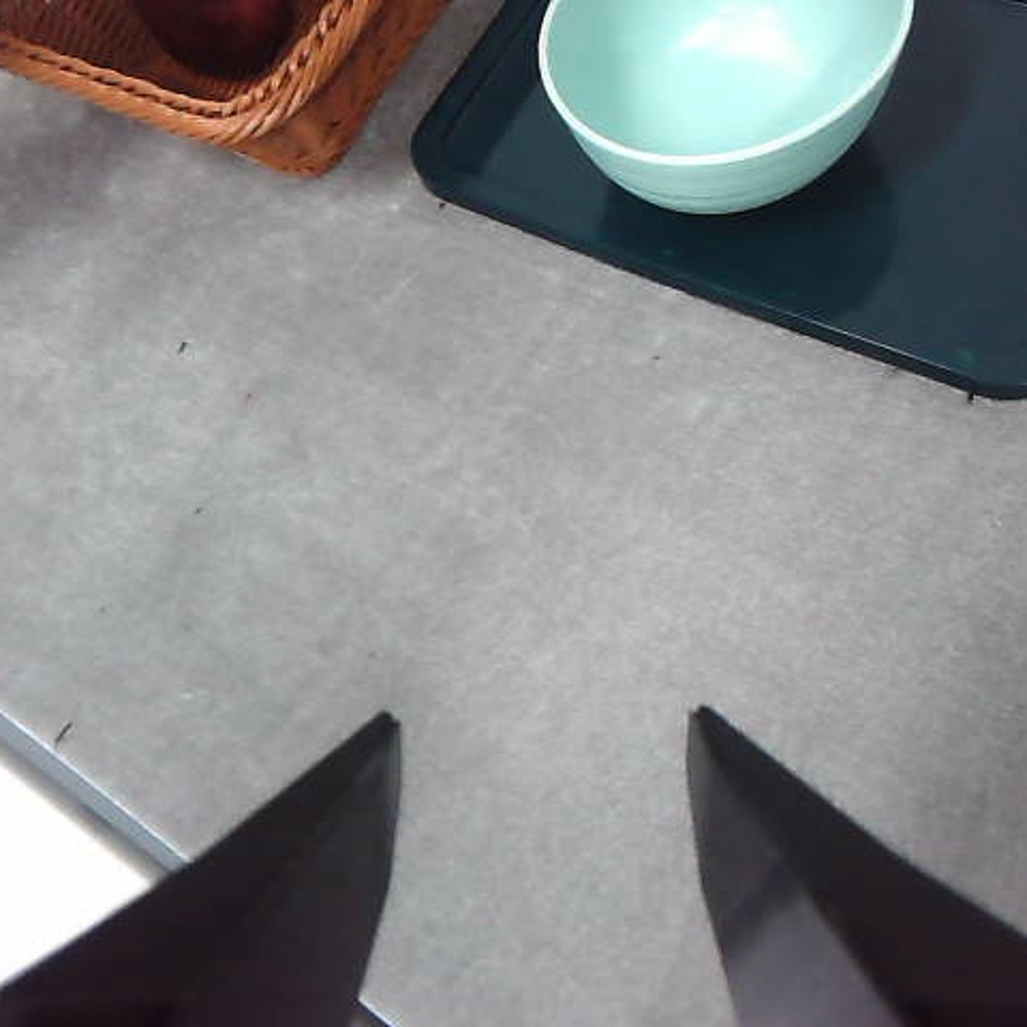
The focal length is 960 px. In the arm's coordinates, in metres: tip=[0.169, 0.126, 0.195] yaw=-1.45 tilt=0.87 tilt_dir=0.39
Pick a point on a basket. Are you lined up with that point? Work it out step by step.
Basket: at (296, 116)
Going straight down, the gripper lands at: (722, 877)
Offset right in the image ≈ -0.132 m
Offset up in the image ≈ 0.268 m
Image right, in the arm's axes = (cos(yaw), sin(yaw)) = (cos(-1.45), sin(-1.45)) = (0.121, -0.993)
Image up, in the arm's axes = (-sin(yaw), cos(yaw)) = (0.993, 0.121)
Move = offset right × image right + offset up × image up = -0.132 × (0.121, -0.993) + 0.268 × (0.993, 0.121) = (0.250, 0.164) m
New position = tip + move = (0.169, 0.126) + (0.250, 0.164) = (0.419, 0.290) m
Length of the move = √(0.250² + 0.164²) = 0.299 m
Lined up (within 0.02 m)? 0.299 ≥ 0.02, so no
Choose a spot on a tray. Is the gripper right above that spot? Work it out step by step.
Tray: at (966, 247)
Going straight down, the gripper lands at: (722, 877)
Offset right in the image ≈ 0.096 m
Offset up in the image ≈ 0.196 m
Image right, in the arm's axes = (cos(yaw), sin(yaw)) = (cos(-1.45), sin(-1.45)) = (0.121, -0.993)
Image up, in the arm's axes = (-sin(yaw), cos(yaw)) = (0.993, 0.121)
Move = offset right × image right + offset up × image up = 0.096 × (0.121, -0.993) + 0.196 × (0.993, 0.121) = (0.206, -0.072) m
New position = tip + move = (0.169, 0.126) + (0.206, -0.072) = (0.375, 0.054) m
Length of the move = √(0.206² + (-0.072)²) = 0.218 m
Lined up (within 0.02 m)? 0.218 ≥ 0.02, so no
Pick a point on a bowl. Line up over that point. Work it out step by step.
Bowl: at (709, 105)
Going straight down, the gripper lands at: (722, 877)
Offset right in the image ≈ 0.018 m
Offset up in the image ≈ 0.277 m
Image right, in the arm's axes = (cos(yaw), sin(yaw)) = (cos(-1.45), sin(-1.45)) = (0.121, -0.993)
Image up, in the arm's axes = (-sin(yaw), cos(yaw)) = (0.993, 0.121)
Move = offset right × image right + offset up × image up = 0.018 × (0.121, -0.993) + 0.277 × (0.993, 0.121) = (0.277, 0.016) m
New position = tip + move = (0.169, 0.126) + (0.277, 0.016) = (0.446, 0.142) m
Length of the move = √(0.277² + 0.016²) = 0.277 m
Lined up already (within 0.02 m)? 0.277 ≥ 0.02, so no
